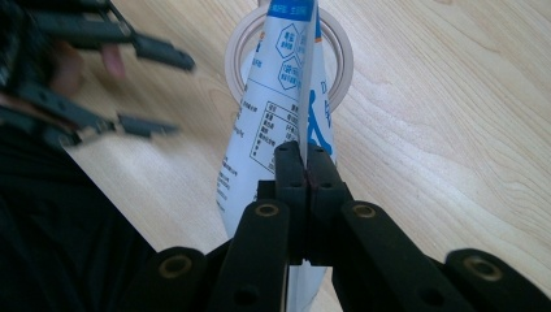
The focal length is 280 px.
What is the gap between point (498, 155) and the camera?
0.263 metres

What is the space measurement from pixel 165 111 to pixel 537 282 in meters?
0.380

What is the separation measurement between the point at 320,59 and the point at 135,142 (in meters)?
0.213

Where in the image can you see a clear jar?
[338,59]

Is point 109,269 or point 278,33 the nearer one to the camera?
point 278,33

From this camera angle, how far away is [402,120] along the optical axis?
0.263m

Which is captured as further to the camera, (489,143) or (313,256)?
(489,143)

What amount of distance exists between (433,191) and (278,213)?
0.790 feet

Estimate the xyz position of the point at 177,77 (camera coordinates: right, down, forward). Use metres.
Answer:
(-0.091, -0.074, 0.264)

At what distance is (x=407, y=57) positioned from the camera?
264 mm

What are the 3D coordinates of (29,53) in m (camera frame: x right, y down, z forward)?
(-0.142, -0.059, 0.163)

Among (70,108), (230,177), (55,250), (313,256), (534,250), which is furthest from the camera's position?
(55,250)

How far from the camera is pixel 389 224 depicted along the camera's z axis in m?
0.067

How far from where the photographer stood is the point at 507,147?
0.263 metres

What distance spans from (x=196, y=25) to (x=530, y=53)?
31.5 centimetres

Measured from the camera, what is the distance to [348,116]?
0.863 feet

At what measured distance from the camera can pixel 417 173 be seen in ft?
0.861

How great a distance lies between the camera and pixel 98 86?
26.4 cm
